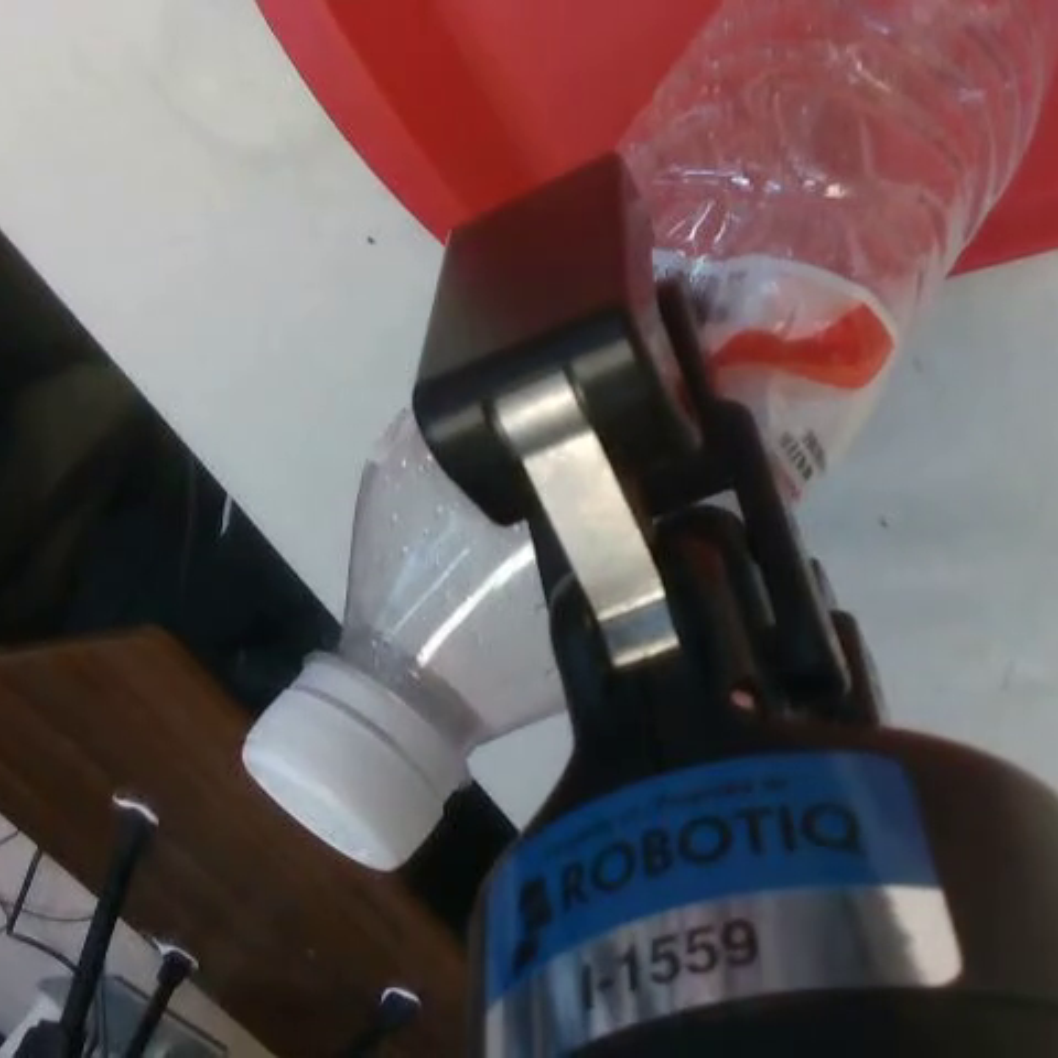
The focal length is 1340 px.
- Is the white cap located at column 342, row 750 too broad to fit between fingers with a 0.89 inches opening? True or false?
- true
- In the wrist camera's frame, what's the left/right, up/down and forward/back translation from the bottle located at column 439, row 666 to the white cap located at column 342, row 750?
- 0.8 inches to the left / 0.7 inches down / 0.1 inches forward
